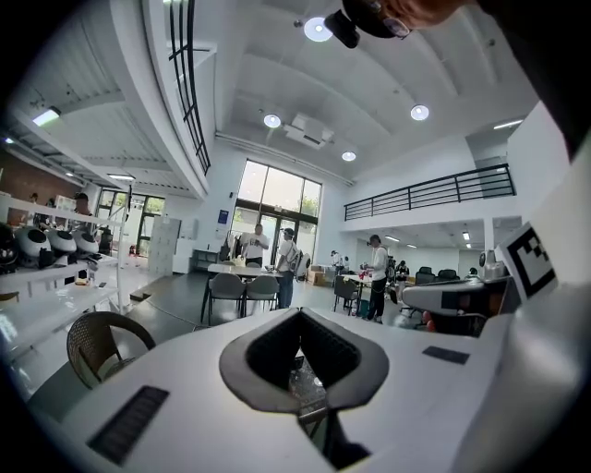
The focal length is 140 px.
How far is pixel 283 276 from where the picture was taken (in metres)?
2.300

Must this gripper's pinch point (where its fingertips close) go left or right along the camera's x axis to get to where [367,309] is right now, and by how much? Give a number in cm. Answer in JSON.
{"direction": "right", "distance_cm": 145.3}

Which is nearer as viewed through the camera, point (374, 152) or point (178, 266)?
point (178, 266)

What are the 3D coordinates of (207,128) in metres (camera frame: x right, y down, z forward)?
(-2.787, -3.430, 3.238)

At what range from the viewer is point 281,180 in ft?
18.505

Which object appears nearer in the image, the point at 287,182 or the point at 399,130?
the point at 399,130

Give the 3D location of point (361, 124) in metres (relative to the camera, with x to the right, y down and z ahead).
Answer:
(2.227, -3.949, 3.757)

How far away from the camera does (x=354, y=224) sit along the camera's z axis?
5734mm

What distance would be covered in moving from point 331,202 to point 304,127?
3334 mm

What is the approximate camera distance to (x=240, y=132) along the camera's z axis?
14.633ft

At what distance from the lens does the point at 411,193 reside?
12.143ft

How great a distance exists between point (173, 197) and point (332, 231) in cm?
636.9

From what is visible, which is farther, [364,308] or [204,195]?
[204,195]

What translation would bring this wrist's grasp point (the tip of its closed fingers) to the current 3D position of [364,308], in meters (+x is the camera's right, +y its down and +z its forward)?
(1.388, 1.386, 2.447)

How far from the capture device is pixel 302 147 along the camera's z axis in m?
5.279

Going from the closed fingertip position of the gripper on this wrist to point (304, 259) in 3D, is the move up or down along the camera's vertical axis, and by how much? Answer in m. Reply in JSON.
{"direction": "down", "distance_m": 0.302}

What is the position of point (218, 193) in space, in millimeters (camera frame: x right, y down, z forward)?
(-2741, -1583, 4391)

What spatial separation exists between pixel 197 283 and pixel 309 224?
4726mm

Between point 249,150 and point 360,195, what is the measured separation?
16.269ft

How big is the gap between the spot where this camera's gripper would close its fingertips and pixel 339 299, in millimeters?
3781

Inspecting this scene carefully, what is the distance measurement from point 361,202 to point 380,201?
0.944 m

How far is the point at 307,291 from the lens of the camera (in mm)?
4049

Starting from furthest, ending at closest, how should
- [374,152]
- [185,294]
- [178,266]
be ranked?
[374,152] > [178,266] > [185,294]

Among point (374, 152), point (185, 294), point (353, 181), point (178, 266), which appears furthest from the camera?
point (353, 181)

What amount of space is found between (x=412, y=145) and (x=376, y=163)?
5.444 feet

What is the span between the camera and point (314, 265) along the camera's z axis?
5541 millimetres

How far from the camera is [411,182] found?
3702 millimetres
